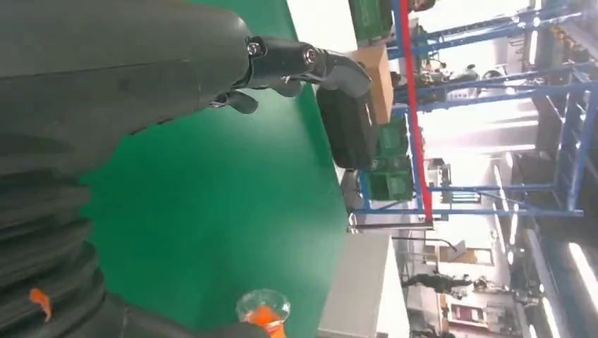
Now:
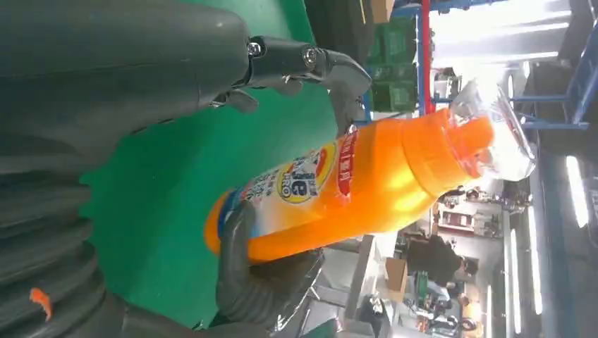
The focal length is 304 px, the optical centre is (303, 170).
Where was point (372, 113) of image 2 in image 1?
[371, 201]
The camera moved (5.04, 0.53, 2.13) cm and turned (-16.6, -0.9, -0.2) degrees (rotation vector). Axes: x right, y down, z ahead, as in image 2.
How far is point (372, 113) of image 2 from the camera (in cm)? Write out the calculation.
In image 1: (371, 201)
Lens distortion: small
Without the rotation = (371, 201) rotated by (16.6, 0.9, 0.2) degrees = (377, 112)
Shift in x = 377 − 372 = 5 px, too small to triangulate
Depth by eye ≈ 291.6 cm
